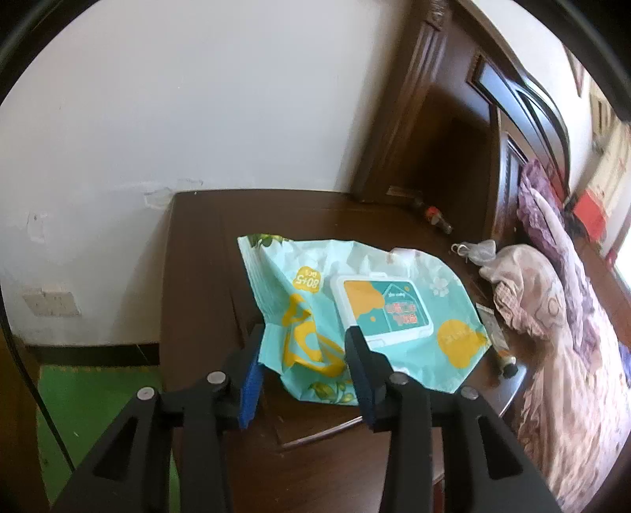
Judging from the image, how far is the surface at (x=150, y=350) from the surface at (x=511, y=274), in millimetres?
819 millimetres.

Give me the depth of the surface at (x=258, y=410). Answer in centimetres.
14 centimetres.

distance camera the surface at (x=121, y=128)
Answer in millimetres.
209 millimetres.

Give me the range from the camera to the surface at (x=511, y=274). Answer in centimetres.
28 centimetres.

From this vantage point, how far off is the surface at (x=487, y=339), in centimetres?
18 centimetres.

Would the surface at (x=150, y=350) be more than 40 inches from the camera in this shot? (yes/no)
No.

